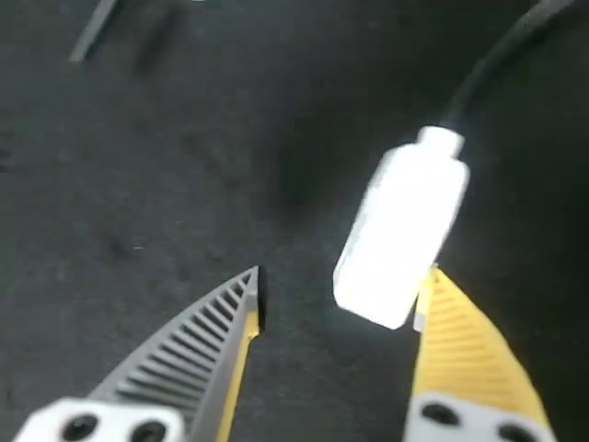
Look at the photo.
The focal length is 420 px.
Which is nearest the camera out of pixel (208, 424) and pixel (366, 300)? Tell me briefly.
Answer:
Looks like pixel (208, 424).
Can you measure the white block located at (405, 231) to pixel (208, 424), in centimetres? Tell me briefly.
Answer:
It's about 6.6cm.
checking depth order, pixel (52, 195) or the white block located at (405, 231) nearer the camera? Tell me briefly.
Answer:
The white block located at (405, 231), by the look of it.
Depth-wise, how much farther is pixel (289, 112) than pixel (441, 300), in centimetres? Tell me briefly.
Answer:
Around 2.1cm deeper.
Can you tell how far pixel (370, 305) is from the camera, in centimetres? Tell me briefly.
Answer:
Its depth is about 11.8cm.
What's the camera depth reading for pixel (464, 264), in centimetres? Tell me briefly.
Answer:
The camera is 14.5cm from pixel (464, 264).
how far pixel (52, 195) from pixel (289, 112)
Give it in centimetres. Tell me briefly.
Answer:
Best guess: 8.5cm.
